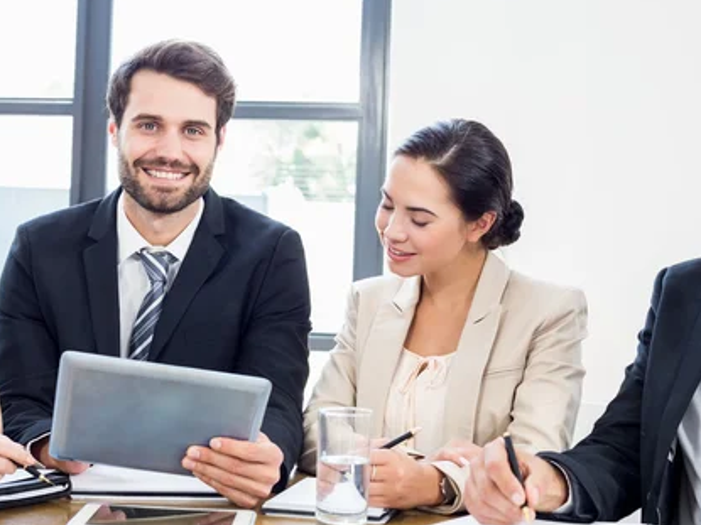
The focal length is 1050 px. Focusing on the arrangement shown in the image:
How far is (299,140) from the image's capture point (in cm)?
392

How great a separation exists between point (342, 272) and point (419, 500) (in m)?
2.28

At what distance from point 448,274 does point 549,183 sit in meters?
1.08

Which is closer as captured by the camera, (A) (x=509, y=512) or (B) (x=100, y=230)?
(A) (x=509, y=512)

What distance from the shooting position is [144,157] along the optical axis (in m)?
2.34

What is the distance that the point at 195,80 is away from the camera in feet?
7.71

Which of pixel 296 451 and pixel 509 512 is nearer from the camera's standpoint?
pixel 509 512

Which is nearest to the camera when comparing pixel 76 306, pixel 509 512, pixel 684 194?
pixel 509 512

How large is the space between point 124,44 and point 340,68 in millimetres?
839

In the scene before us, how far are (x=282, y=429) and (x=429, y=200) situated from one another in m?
0.68

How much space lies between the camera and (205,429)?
1.56m

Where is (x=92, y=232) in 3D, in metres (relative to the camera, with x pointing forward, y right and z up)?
(2.33, -0.58, 0.07)

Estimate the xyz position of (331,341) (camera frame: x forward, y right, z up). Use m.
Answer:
(3.85, -0.07, -0.29)

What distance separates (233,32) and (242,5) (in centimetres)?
11

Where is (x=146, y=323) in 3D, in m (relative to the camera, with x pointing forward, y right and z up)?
(2.28, -0.45, -0.13)

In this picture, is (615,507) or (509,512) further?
(615,507)

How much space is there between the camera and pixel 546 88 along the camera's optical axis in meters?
3.41

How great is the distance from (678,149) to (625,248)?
1.15ft

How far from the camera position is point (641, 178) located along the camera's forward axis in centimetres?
336

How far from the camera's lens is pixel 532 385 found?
220 cm

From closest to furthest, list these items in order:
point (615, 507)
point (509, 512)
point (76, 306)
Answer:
1. point (509, 512)
2. point (615, 507)
3. point (76, 306)

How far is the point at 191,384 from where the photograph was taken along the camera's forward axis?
149 centimetres

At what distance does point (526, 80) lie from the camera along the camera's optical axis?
11.2 ft
